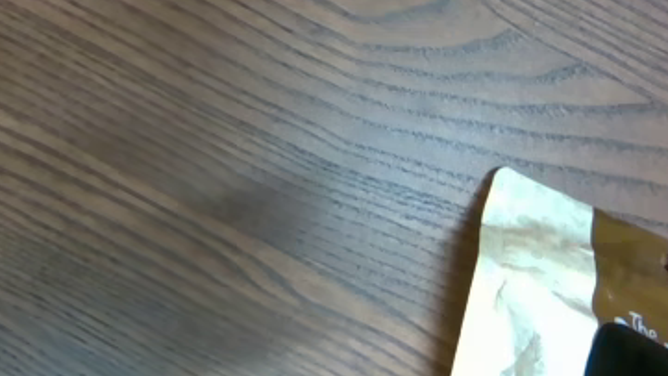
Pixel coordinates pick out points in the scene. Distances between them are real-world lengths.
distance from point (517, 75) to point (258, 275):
13.1 cm
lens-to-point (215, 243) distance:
23.7 cm
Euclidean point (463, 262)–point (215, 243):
10.0 cm
